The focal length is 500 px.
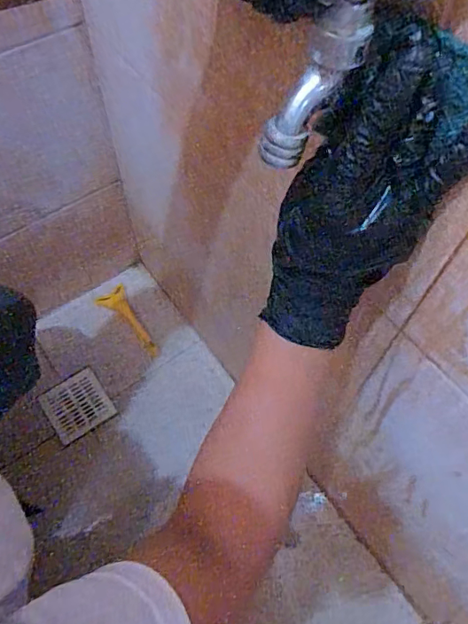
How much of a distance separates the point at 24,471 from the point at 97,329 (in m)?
0.257

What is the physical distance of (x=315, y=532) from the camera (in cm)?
73.0

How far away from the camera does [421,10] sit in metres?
0.212

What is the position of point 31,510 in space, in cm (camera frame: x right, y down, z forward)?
(-29.1, 28.4, 71.2)

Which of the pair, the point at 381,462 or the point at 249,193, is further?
the point at 249,193

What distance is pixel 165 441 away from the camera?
778mm

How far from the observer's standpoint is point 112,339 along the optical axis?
34.23 inches

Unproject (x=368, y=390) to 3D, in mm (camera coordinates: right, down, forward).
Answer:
(126, 74, 468)

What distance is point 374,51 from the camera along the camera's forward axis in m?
0.228

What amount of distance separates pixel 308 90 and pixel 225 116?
20.60 inches

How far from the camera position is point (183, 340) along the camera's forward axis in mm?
861

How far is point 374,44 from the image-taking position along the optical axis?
226 millimetres

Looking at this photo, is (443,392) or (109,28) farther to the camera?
(109,28)

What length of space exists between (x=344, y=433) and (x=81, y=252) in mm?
485

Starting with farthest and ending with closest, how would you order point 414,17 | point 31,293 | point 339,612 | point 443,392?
point 31,293
point 339,612
point 443,392
point 414,17

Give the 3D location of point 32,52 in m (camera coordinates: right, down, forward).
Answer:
(-0.218, -0.280, 0.540)

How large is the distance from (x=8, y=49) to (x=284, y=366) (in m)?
0.546

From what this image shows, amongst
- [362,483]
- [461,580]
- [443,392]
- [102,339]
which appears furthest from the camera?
[102,339]

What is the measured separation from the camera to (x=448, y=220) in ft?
0.935

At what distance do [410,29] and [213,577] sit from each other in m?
0.711

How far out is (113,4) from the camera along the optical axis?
52.9 cm

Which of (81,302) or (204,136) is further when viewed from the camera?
(81,302)

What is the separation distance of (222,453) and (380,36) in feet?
2.106
